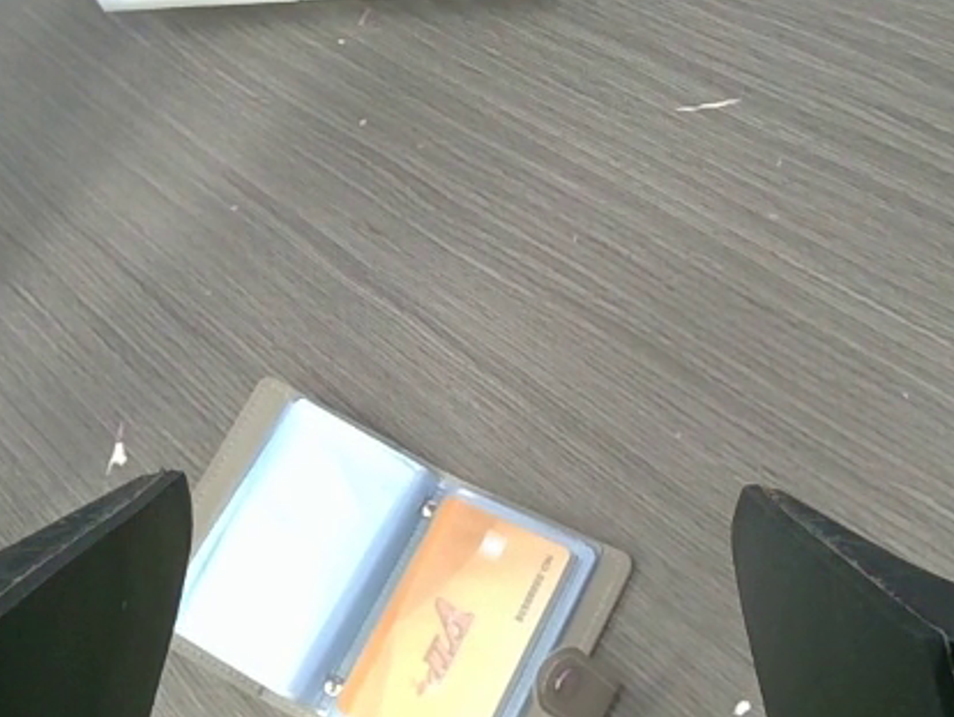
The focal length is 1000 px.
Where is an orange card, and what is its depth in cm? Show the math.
Position in the image: (427, 683)
Opposite edges: (388, 603), (518, 668)
Apparent size = sqrt((518 - 388)^2 + (668 - 603)^2) = 145 px
Physical size: about 5.3 cm
Distance = focal length * physical size / apparent size = 1000 * 5.3 / 145 = 36.6 cm
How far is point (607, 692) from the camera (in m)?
0.316
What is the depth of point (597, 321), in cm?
39.0
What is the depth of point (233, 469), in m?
0.374
